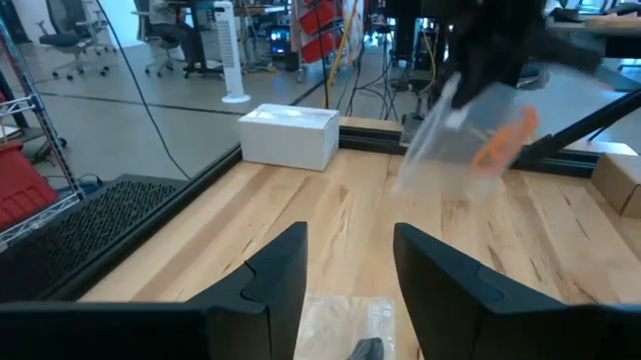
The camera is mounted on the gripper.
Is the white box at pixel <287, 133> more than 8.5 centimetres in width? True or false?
true

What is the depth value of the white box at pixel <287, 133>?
21.7 inches

